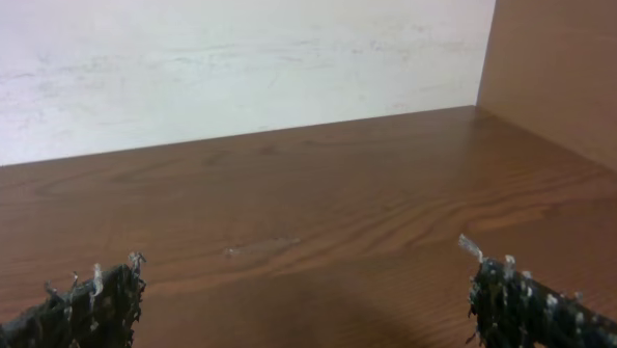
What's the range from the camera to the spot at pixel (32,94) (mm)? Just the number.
493

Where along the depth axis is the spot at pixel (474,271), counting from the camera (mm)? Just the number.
323

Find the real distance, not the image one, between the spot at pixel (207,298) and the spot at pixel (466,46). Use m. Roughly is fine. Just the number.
0.63

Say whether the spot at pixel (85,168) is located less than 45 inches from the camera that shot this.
Yes.

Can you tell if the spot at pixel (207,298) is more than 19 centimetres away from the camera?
Yes.

